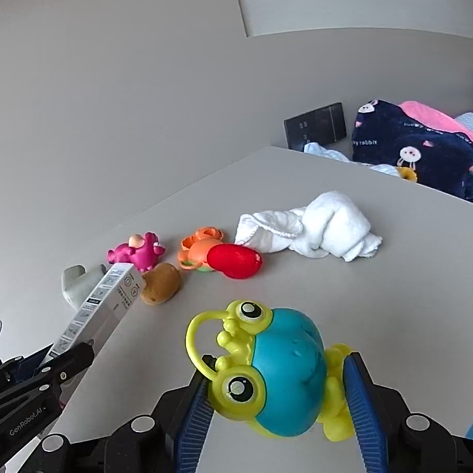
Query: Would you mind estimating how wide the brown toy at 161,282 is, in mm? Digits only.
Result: 46
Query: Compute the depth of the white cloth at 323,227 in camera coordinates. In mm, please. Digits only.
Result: 269
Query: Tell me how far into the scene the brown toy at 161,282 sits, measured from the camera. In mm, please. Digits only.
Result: 285
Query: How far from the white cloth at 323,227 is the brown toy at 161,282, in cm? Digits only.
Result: 15.6
